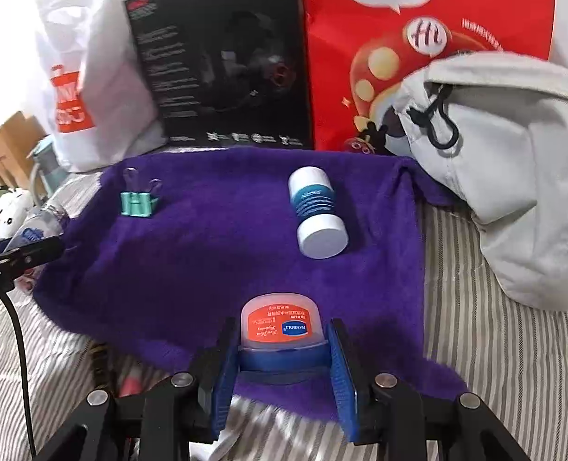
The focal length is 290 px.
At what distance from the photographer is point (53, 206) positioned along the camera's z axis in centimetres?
18.6

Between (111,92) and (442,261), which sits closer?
(442,261)

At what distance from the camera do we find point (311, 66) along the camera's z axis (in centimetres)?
24.1

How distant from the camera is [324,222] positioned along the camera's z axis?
7.82 inches

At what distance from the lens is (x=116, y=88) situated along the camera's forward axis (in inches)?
11.17

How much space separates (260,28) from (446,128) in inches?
7.61

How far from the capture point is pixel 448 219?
0.24 meters

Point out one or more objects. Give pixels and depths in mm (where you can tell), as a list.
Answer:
- grey pouch (533, 179)
- small orange-labelled jar (280, 320): 108 mm
- red bag (426, 31): 164 mm

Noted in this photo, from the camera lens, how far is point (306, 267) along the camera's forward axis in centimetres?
21.6

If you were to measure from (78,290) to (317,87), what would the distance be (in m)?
0.31

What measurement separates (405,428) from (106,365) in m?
0.21

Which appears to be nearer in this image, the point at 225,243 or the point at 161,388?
the point at 161,388

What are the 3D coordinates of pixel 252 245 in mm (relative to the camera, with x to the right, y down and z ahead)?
(-27, 12, 237)

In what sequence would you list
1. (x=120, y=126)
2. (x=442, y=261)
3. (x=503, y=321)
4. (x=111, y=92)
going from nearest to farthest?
(x=503, y=321) → (x=442, y=261) → (x=111, y=92) → (x=120, y=126)

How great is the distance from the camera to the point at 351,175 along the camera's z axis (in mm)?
255

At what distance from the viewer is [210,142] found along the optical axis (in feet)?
1.17

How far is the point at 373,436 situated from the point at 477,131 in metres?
0.18

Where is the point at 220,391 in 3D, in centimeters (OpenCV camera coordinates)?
(-1.8, 4.5, 7.0)
